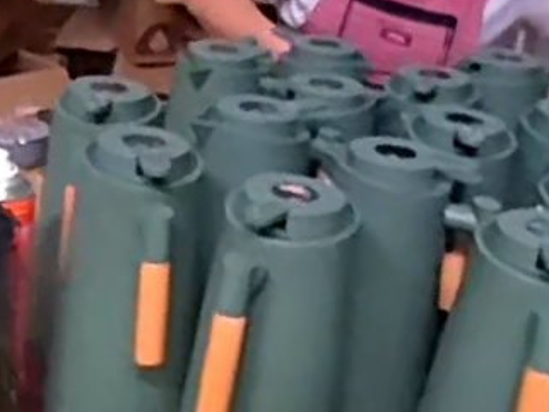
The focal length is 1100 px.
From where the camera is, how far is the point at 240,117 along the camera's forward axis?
99.5cm

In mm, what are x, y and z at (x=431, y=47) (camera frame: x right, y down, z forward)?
(262, -269, 1912)

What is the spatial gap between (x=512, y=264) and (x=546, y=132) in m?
0.338

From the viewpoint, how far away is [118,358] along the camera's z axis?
35.17 inches

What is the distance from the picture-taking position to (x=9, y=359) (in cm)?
87.2

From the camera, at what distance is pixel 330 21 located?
1902 millimetres

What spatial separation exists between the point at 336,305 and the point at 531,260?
0.146 meters

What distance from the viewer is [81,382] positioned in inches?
36.28

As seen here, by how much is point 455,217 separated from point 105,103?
1.031 feet

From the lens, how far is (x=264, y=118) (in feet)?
3.286

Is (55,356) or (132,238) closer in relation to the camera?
(132,238)

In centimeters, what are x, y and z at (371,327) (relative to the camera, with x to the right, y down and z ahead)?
(7.8, 9.9, 92.9)

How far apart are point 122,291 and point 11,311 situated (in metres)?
0.090

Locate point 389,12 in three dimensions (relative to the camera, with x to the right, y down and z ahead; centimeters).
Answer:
(19.0, -32.5, 189.0)

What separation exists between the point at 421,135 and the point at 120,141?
0.297 metres

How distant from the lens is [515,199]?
1.033 meters

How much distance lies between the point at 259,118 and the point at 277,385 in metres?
0.273

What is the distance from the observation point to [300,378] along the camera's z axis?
2.742ft

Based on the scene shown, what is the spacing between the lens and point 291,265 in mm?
790
